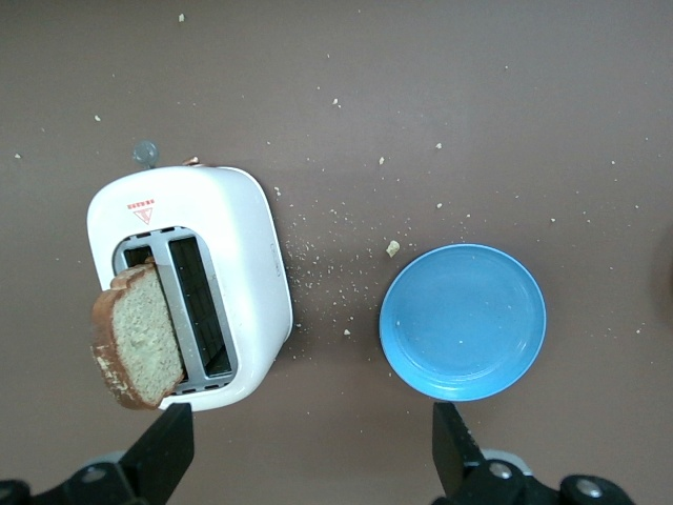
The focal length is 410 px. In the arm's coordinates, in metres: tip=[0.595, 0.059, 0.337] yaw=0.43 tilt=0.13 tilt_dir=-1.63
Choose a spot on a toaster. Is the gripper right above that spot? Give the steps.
Toaster: at (236, 263)
Where the gripper would land: (348, 251)
Gap right in the picture ~ -0.090 m
Gap up in the picture ~ 0.020 m (as if seen from straight overhead; perspective puts the point's pixel below the landing spot)
Picture right, in the arm's axes = (cos(yaw), sin(yaw)) = (cos(0.43), sin(0.43)) = (0.909, 0.417)
Picture up, in the arm's axes = (-sin(yaw), cos(yaw)) = (-0.417, 0.909)
Move = gap right * picture right + gap up * picture up = -0.090 * (0.909, 0.417) + 0.020 * (-0.417, 0.909) = (-0.090, -0.019) m
New position = tip + move = (0.595, 0.059) + (-0.090, -0.019) = (0.505, 0.040) m
Length of the move = sqrt((-0.090)**2 + (-0.019)**2) = 0.092 m
Lined up (within 0.02 m)? 0.092 >= 0.02, so no
